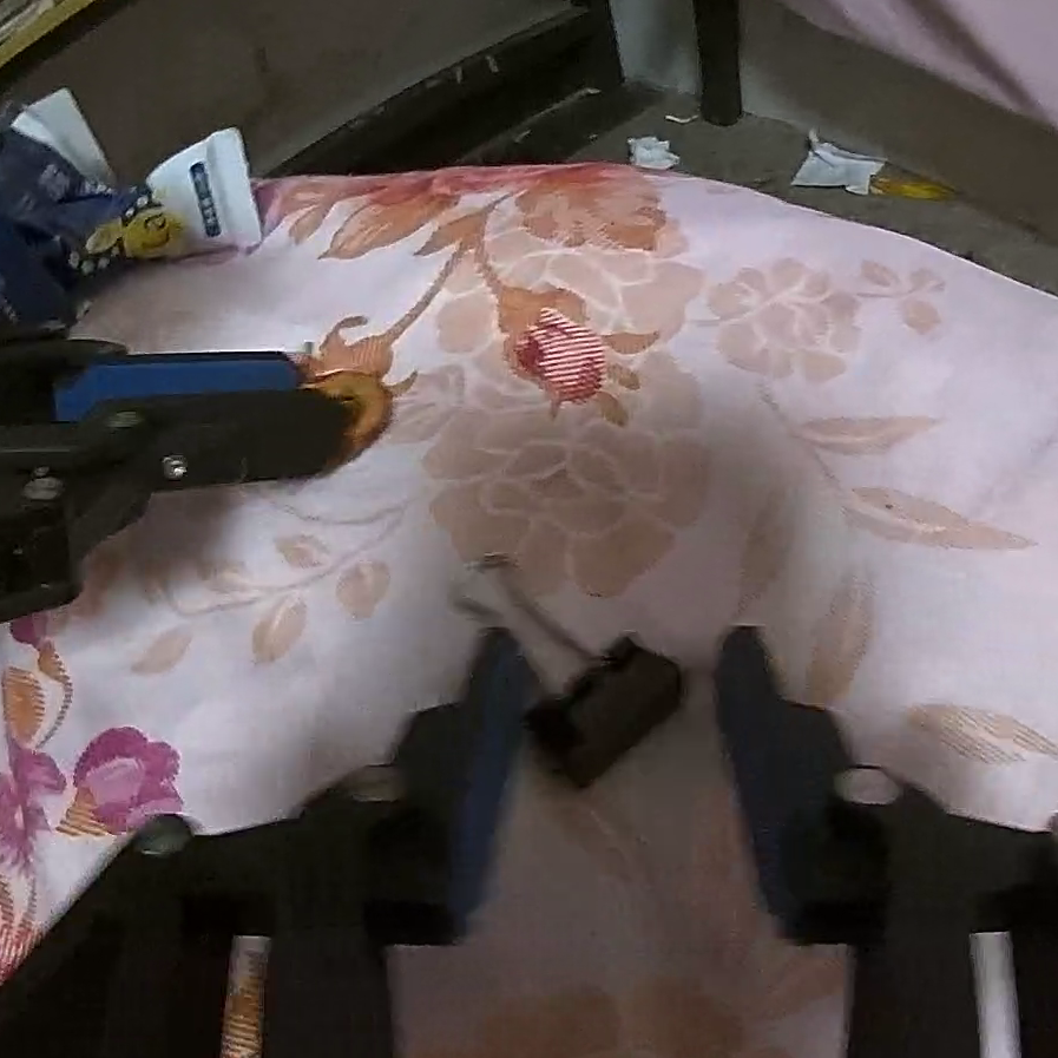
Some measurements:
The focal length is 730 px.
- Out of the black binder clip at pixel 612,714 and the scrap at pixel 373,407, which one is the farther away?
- The scrap sits farther back.
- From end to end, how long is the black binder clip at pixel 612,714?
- 2.7 cm, roughly.
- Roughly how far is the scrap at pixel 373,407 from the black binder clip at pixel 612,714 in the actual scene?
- It comes to 8.8 cm.
